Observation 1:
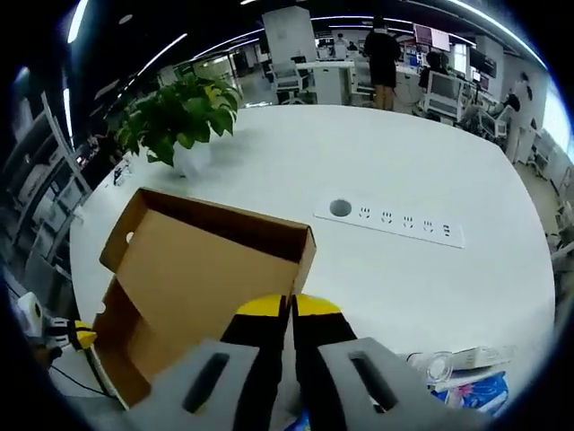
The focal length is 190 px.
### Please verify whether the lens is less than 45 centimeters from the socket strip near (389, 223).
yes

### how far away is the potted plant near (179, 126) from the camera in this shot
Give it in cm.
It's roughly 37.6 centimeters from the lens.

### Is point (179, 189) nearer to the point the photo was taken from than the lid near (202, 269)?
no

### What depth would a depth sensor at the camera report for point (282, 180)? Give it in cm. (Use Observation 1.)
Estimated at 41.6 centimeters.

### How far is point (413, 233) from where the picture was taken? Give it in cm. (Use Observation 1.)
It's 26.9 centimeters away.

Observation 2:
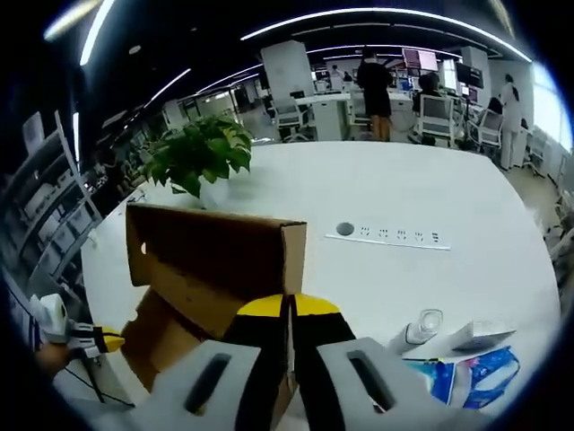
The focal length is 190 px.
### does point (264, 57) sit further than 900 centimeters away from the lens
no

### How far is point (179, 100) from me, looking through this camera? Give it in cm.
Maybe 461.7 centimeters.

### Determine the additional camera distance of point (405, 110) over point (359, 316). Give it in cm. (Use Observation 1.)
I'd say 174.0 centimeters.

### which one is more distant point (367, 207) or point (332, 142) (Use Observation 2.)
Point (332, 142), by depth.

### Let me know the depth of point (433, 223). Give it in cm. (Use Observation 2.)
Depth: 34.3 centimeters.

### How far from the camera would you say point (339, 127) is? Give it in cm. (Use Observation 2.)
Maybe 268.1 centimeters.

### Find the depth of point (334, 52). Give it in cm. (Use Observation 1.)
It's about 348.2 centimeters away.

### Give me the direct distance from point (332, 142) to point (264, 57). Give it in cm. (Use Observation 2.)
The distance is about 523.4 centimeters.

